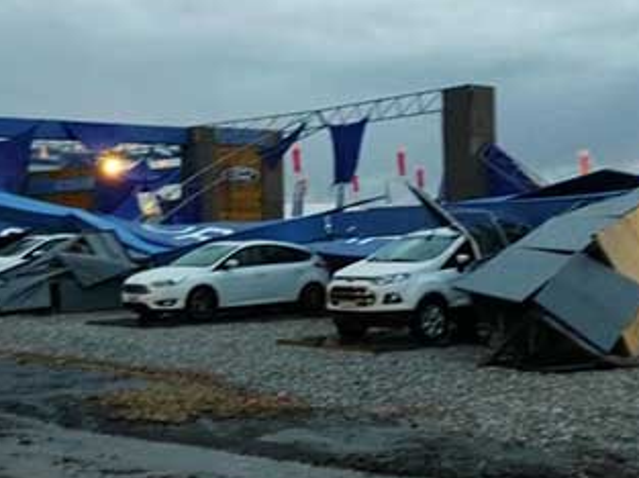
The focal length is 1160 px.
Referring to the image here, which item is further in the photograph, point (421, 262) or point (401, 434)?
point (421, 262)

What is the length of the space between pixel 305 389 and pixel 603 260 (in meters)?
4.35

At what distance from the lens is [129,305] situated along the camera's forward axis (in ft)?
71.7

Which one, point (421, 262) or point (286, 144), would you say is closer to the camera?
point (421, 262)

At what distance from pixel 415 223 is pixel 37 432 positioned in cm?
1743

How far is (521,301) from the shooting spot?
1398cm

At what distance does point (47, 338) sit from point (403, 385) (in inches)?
326

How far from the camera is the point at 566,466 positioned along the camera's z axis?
27.7 ft

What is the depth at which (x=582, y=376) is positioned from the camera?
521 inches

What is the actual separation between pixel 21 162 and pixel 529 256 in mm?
29782

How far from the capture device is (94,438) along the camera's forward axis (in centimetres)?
991

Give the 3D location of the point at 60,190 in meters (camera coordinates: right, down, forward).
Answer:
(-10.40, -1.92, 45.71)

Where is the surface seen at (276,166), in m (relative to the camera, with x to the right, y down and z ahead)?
(-1.90, -3.17, 50.56)

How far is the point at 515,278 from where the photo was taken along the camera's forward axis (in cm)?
1471

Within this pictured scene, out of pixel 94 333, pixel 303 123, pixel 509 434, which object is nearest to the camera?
pixel 509 434

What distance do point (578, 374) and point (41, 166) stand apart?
120 feet

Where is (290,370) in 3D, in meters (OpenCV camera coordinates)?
(-0.36, 1.61, 14.19)

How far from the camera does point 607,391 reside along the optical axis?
12102mm

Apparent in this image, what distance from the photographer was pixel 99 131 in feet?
147

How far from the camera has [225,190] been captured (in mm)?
48821

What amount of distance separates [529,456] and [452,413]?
209cm

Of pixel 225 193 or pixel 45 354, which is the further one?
pixel 225 193

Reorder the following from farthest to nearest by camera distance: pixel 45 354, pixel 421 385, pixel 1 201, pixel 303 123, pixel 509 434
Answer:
pixel 303 123 → pixel 1 201 → pixel 45 354 → pixel 421 385 → pixel 509 434
